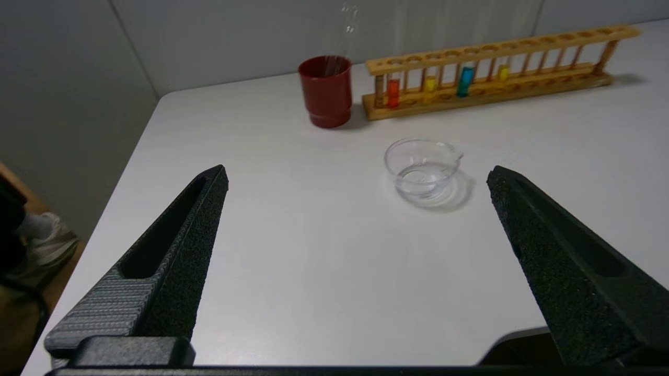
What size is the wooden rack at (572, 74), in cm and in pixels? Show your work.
True size ≈ 38.4 cm
Opposite edges: (375, 89), (610, 56)
Apparent size = √((610 - 375)² + (89 - 56)²) = 237 px
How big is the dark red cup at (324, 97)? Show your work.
True size ≈ 11.2 cm
Opposite edges: (324, 56), (325, 127)
Apparent size = √((325 - 324)² + (127 - 56)²) = 71 px
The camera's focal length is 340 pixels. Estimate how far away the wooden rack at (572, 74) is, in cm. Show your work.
Distance = focal length × true size / apparent size = 340 × 38.4 / 237 = 55.1 cm
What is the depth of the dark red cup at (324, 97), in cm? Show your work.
Distance = focal length × true size / apparent size = 340 × 11.2 / 71 = 53.6 cm
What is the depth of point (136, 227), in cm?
42.8
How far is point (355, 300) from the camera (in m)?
0.326
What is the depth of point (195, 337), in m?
0.314
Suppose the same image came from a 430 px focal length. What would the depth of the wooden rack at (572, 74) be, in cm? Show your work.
Distance = focal length × true size / apparent size = 430 × 38.4 / 237 = 69.7 cm
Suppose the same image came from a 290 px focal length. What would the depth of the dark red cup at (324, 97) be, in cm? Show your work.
Distance = focal length × true size / apparent size = 290 × 11.2 / 71 = 45.7 cm
